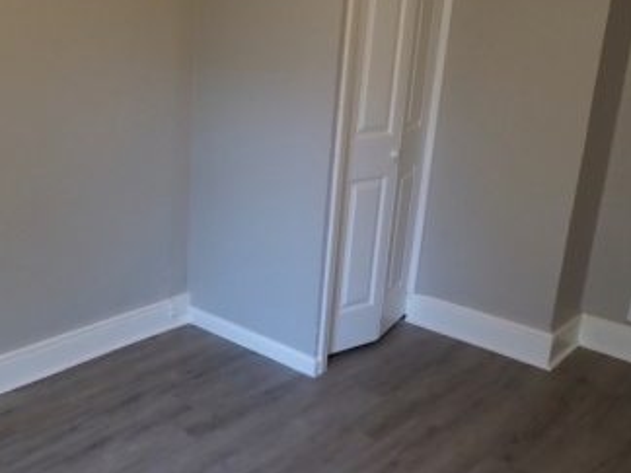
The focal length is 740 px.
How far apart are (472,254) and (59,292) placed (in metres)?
1.99

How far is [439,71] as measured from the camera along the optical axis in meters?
3.76

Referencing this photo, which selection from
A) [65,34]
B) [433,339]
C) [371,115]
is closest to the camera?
[65,34]

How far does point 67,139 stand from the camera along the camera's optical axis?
2.91m

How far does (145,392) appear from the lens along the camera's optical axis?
310 cm

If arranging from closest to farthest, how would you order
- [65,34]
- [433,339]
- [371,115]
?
[65,34], [371,115], [433,339]

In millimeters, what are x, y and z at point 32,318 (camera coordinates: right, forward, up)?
(-1202, 2982, -350)

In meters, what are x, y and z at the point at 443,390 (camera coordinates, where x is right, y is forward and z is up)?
(0.51, 3.45, -0.66)

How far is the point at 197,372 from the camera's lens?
3320 mm

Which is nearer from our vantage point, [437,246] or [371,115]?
[371,115]

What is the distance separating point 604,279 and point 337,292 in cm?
131

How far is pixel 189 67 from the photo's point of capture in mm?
3415

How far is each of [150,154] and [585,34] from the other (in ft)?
6.15

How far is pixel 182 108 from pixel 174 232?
610 mm

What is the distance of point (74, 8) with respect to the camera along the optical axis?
9.22ft

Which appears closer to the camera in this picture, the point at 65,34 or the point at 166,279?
the point at 65,34

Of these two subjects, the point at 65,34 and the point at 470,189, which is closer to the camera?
the point at 65,34

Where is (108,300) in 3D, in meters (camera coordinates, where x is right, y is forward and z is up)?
(-0.97, 3.33, -0.30)

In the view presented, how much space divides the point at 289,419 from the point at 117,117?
145 cm

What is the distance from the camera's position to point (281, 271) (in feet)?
11.1

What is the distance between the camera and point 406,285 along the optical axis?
4.06 metres

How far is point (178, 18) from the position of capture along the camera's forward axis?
10.8 ft

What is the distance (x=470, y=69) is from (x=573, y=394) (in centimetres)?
151
